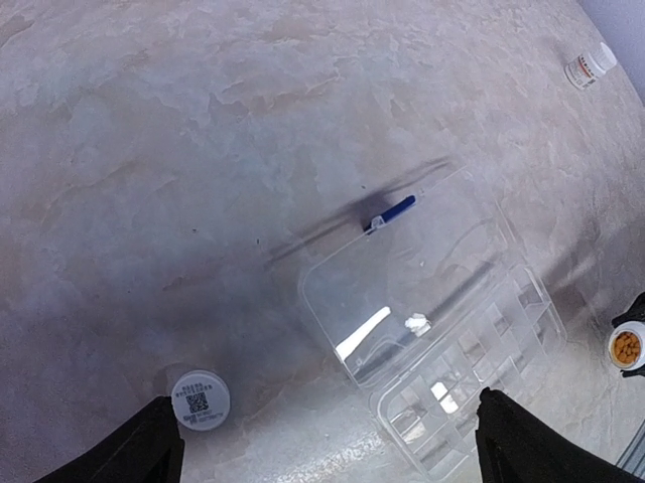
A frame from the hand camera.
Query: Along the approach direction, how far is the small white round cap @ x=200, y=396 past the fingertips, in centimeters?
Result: The small white round cap @ x=200, y=396: 2.9cm.
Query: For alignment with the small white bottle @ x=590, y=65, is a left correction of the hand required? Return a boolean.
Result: False
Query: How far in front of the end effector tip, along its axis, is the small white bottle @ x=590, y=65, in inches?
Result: About 10.3in.
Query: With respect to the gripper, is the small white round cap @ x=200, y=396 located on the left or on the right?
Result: Pretty sure it's left.
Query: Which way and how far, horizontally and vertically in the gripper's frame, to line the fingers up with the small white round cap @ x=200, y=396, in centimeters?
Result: It's 5.3cm to the left and 3.0cm down in the gripper's frame.
